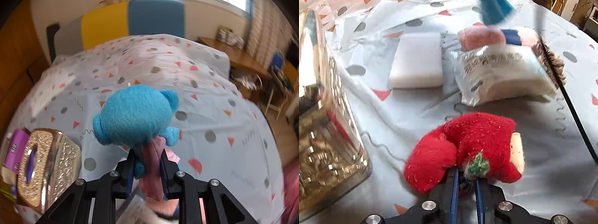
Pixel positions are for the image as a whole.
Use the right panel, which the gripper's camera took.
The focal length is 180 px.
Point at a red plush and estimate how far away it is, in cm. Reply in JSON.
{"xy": [467, 147], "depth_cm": 10.2}
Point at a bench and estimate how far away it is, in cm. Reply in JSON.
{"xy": [525, 182], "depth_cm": 14.4}
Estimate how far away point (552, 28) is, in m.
0.354
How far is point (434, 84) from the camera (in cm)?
19.2
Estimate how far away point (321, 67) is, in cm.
7.2
